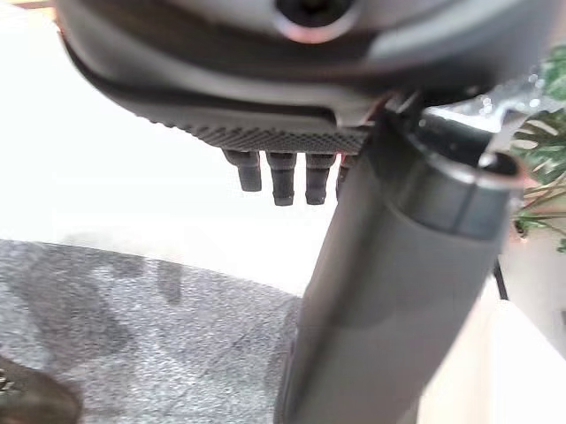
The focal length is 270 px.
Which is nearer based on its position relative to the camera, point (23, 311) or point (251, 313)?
point (23, 311)

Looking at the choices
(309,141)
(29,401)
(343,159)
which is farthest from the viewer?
(29,401)

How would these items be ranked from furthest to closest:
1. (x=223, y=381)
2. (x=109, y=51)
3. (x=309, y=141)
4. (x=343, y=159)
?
1. (x=223, y=381)
2. (x=343, y=159)
3. (x=309, y=141)
4. (x=109, y=51)

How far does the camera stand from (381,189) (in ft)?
0.18

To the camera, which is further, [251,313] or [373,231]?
[251,313]

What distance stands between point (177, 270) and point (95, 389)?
0.21m

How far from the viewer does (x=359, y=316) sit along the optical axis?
64 millimetres

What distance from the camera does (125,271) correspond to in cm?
45.7

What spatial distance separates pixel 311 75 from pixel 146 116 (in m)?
0.04

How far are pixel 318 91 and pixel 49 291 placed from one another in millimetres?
518

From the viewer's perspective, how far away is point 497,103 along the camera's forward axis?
0.05 metres

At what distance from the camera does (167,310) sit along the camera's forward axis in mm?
482

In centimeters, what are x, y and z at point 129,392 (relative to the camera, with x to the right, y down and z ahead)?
(-26.1, 26.9, 42.4)

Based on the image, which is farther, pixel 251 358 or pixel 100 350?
pixel 251 358

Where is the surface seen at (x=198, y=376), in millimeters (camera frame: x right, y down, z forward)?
(-175, 281, 489)

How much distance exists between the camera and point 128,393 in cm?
42.3

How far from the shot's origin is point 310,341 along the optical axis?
76 mm

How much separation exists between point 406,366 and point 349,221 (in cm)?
3.9

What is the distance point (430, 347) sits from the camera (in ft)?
0.21

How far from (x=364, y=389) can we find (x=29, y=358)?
0.50 m

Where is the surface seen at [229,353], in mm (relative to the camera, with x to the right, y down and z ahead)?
(-129, 261, 532)

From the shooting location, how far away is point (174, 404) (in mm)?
454

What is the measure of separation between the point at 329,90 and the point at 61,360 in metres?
0.53
